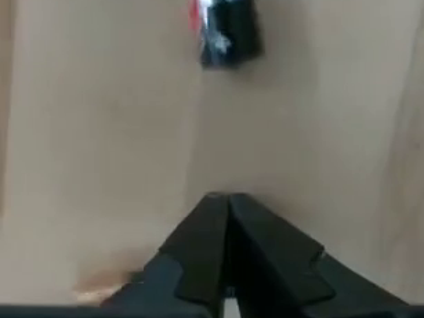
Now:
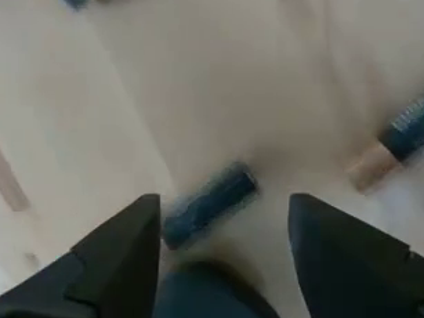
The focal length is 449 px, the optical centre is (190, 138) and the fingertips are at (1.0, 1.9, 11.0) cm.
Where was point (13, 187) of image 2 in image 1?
out of view
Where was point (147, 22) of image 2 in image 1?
[255, 111]
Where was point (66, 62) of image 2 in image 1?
[147, 98]
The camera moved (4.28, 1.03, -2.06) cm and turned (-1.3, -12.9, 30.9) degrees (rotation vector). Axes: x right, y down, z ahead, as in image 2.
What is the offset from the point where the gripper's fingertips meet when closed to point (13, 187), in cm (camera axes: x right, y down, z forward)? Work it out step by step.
In image 1: out of view, so can't triangulate
Depth ~ 13.5 cm
Right of the camera = (x - centre x) * depth / focal length = (13 - 190) * 13.5 / 449 = -5.3 cm
Down from the camera = (y - centre y) * depth / focal length = (187 - 138) * 13.5 / 449 = 1.5 cm
From the fingertips = (right, down, depth) - fingertips = (-5.3, 1.5, 13.5) - (1.0, 1.9, 11.0) = (-6.3, -0.4, 2.5) cm
Between the fingers? no
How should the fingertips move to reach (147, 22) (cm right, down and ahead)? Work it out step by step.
In image 1: (255, 111)
Lens distortion: small
Corrected for the turn = (255, 111) rotated by (1.3, 12.9, -30.9) degrees = (331, 40)
Disparity in x = 331 - 147 = 184 px
Pixels from centre = 331 - 190 = 141 px
Depth = (focal length * move right - pixels from centre * move ahead) / disparity = (449 * 4.28 - 141 * (-2.06)) / 184 = (1921.72 - (-290.46)) / 184 = 2212.18 / 184 = 12.0 cm
Right of the camera = (x - centre x) * depth / focal length = (147 - 190) * 12.0 / 449 = -1.1 cm
Down from the camera = (y - centre y) * depth / focal length = (22 - 138) * 12.0 / 449 = -3.1 cm
From the fingertips = (right, down, depth) - fingertips = (-1.1, -3.1, 12.0) - (1.0, 1.9, 11.0) = (-2.1, -5.0, 1.0) cm
Between the fingers? no
